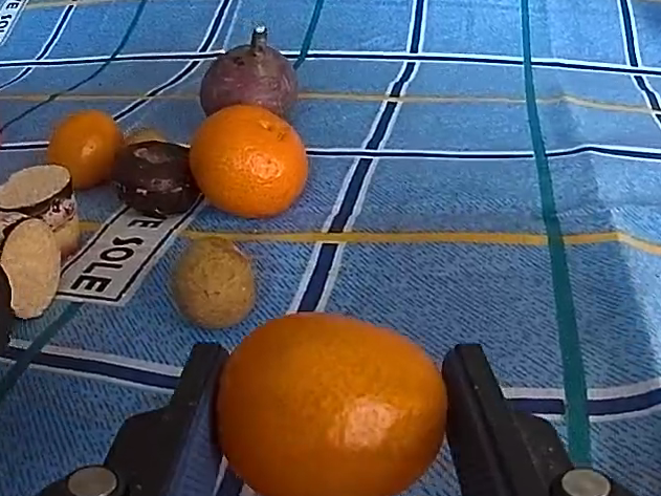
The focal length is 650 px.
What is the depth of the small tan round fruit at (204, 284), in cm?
18.8
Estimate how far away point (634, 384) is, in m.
0.15
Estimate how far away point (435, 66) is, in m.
0.42
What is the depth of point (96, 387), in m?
0.17
